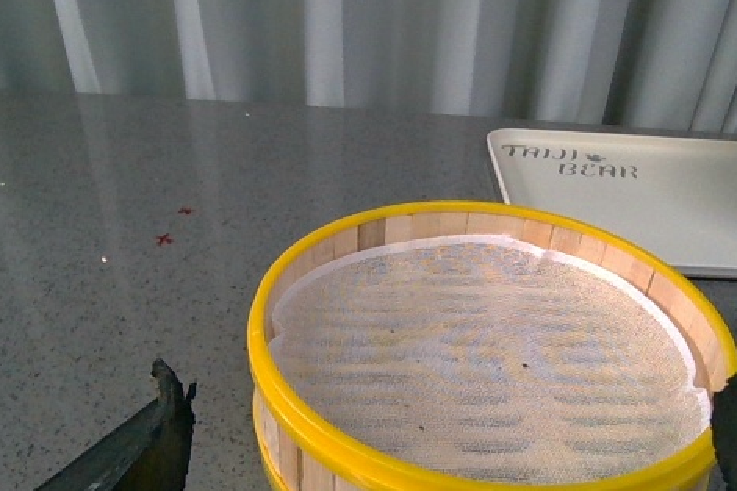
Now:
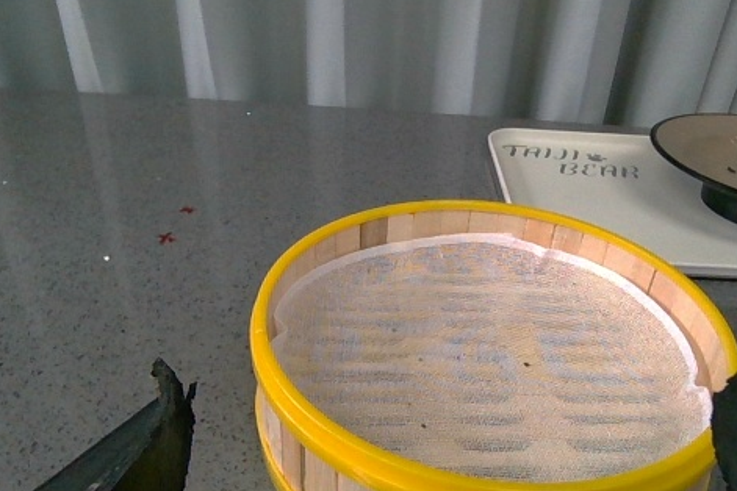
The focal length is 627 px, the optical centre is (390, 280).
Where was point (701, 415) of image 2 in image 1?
[700, 416]
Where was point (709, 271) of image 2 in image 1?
[708, 271]
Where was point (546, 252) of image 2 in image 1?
[545, 253]
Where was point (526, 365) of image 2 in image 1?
[524, 366]
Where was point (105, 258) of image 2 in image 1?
[103, 260]
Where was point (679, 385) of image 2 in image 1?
[678, 386]
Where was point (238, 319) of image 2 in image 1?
[236, 321]
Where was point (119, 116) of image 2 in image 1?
[118, 117]
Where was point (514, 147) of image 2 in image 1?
[512, 147]
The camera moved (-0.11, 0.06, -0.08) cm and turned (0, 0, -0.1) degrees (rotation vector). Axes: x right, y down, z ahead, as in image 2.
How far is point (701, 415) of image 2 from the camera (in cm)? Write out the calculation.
Match in image 1: (700, 416)
Lens distortion: small
Without the rotation = (700, 416) rotated by (0, 0, 0.1) degrees = (700, 417)
Shift in y = 417 − 415 = 2 px, too small to triangulate
Depth by eye ≈ 26.9 cm
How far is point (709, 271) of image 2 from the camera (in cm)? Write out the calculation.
Match in image 1: (708, 271)
Lens distortion: small
Without the rotation = (708, 271) rotated by (0, 0, 0.1) degrees = (708, 272)
Shift in x = 708 − 709 = -1 px, too small to triangulate
Depth by eye ≈ 45.2 cm
